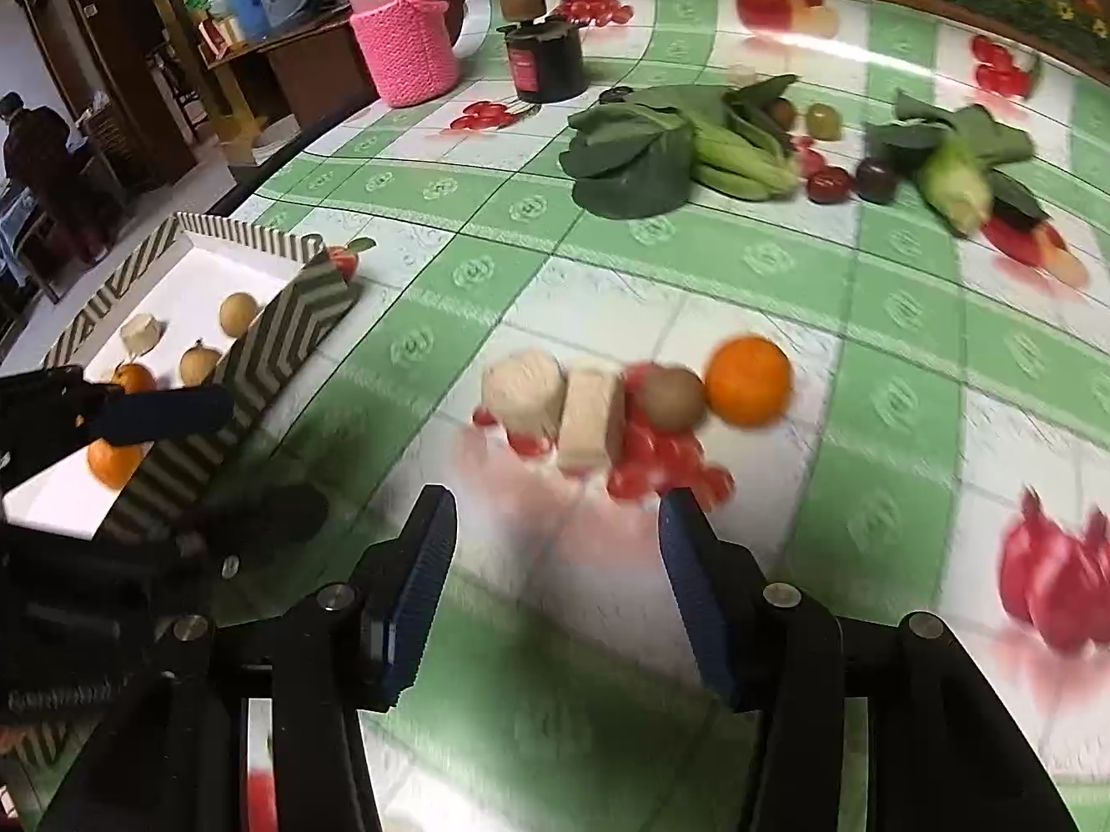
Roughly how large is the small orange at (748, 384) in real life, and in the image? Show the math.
Physical size ≈ 3.0 cm
Edge pixels: (748, 335), (748, 428)
Size in the image = 428 − 335 = 93 px
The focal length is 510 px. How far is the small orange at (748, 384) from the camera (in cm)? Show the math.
Distance = focal length × physical size / size in the image = 510 × 3.0 / 93 = 16.5 cm
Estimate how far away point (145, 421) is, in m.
0.14
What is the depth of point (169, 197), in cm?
251.0
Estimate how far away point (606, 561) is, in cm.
14.8
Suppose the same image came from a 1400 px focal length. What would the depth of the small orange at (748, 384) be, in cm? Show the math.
Distance = focal length × physical size / size in the image = 1400 × 3.0 / 93 = 45.2 cm
